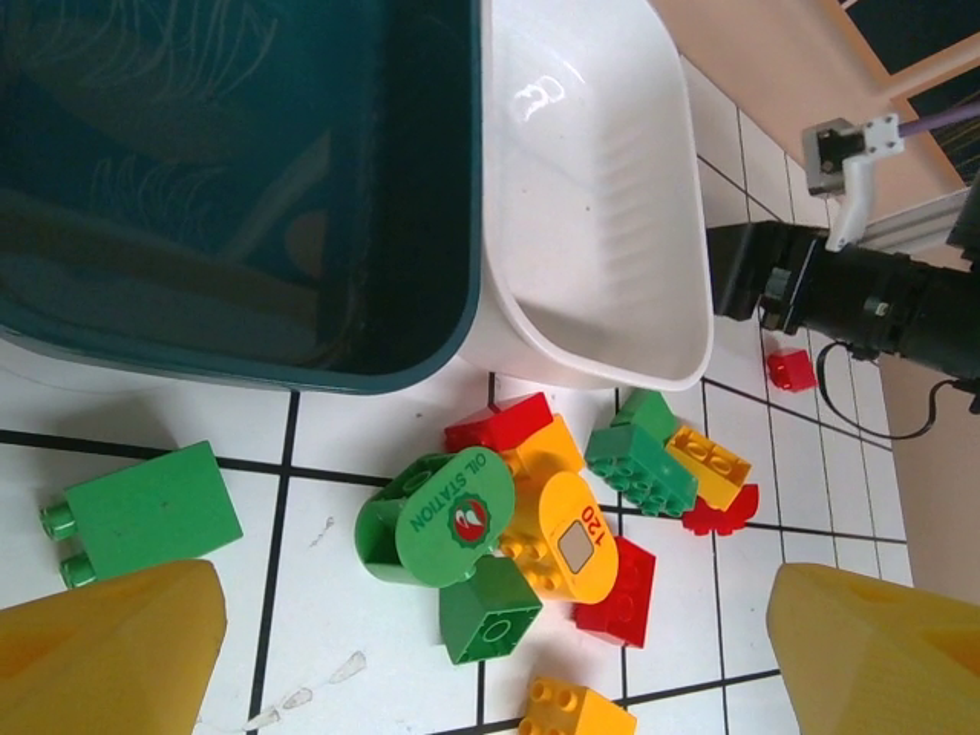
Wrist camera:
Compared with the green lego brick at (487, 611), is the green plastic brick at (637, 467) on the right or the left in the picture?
right
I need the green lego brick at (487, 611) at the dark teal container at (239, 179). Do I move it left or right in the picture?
left
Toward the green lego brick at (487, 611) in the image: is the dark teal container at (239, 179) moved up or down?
down
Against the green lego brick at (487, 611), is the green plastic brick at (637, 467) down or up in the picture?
up
